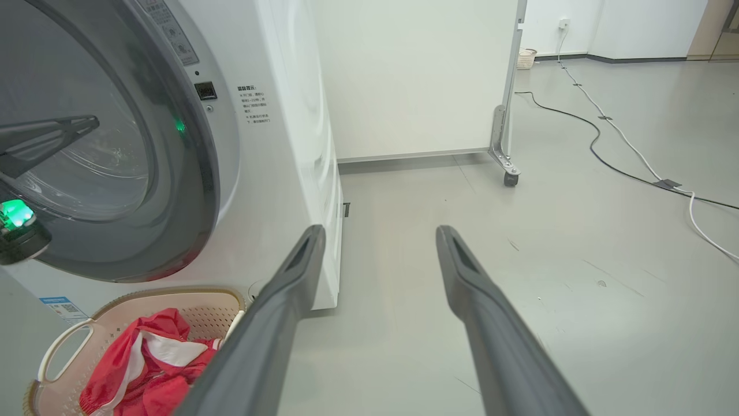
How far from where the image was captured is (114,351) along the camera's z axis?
394mm

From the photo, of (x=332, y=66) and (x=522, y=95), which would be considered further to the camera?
(x=522, y=95)

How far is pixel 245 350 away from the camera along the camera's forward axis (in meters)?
0.061

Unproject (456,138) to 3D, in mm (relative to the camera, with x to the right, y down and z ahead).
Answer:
(315, -339, 1024)

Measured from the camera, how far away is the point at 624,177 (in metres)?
0.949

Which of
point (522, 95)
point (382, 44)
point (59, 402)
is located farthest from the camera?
point (522, 95)

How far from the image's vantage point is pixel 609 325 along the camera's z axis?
1.786ft

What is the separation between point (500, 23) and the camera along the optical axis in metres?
0.805

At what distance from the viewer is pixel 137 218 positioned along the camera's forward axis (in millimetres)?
395

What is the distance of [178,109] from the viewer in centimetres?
29.7

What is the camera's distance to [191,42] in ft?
1.051

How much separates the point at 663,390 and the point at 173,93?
0.817 m

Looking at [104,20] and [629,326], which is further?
[629,326]

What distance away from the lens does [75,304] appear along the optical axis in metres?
0.550

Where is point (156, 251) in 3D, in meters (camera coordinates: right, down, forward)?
(-0.311, 0.029, 0.408)

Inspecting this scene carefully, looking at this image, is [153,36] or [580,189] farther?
[580,189]

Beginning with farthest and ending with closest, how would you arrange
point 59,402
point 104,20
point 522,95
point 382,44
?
point 522,95 → point 382,44 → point 59,402 → point 104,20

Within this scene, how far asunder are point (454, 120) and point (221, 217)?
0.837 meters

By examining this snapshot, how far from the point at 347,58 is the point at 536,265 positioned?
2.595 ft

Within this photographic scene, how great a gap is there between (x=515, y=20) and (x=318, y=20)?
570 millimetres

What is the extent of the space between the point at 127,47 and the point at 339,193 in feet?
2.028

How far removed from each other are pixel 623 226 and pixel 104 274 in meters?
1.164

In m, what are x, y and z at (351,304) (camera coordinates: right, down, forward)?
(-0.040, 0.166, 0.645)
